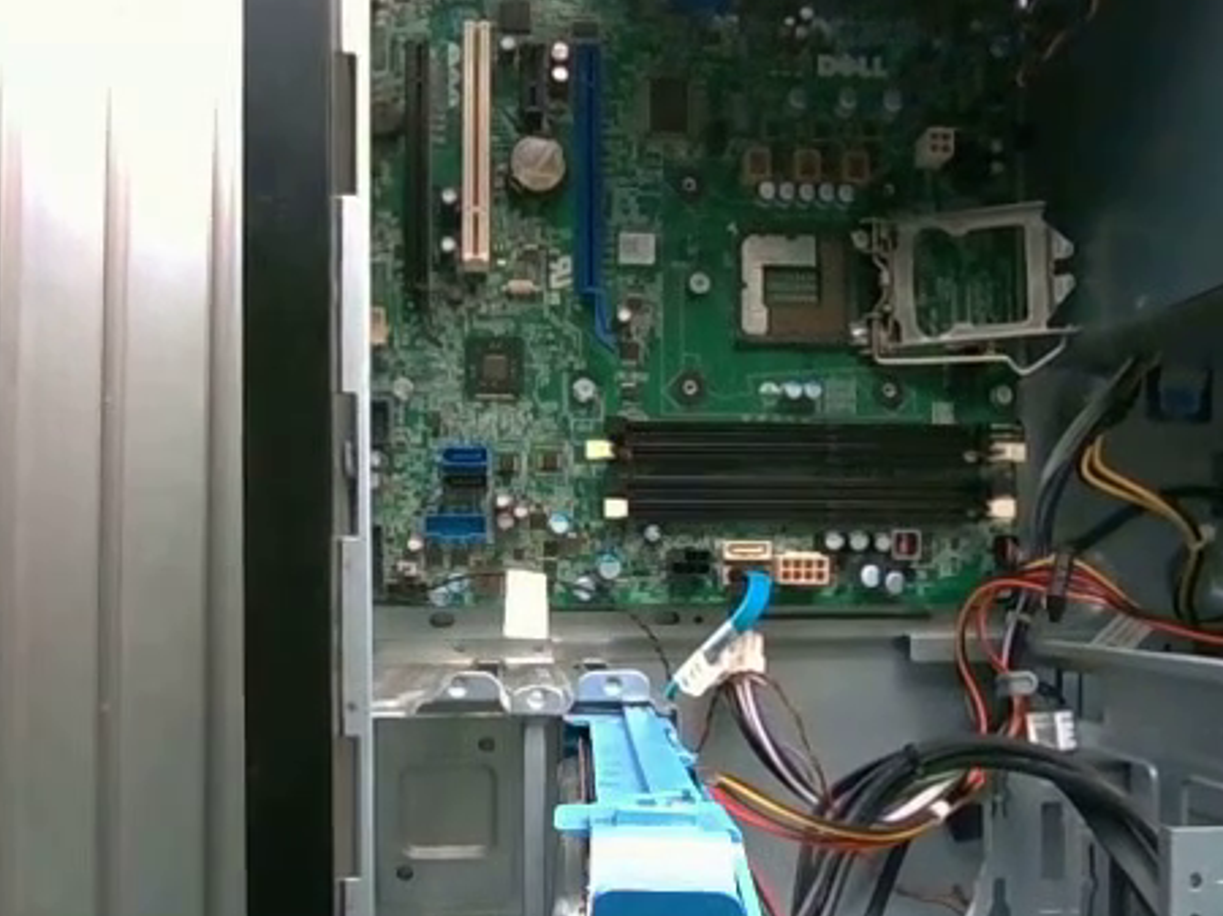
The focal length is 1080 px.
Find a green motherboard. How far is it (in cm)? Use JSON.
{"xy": [697, 254], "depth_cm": 40.2}
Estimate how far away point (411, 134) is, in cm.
39.1
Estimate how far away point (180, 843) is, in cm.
40.9
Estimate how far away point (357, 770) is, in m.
0.242
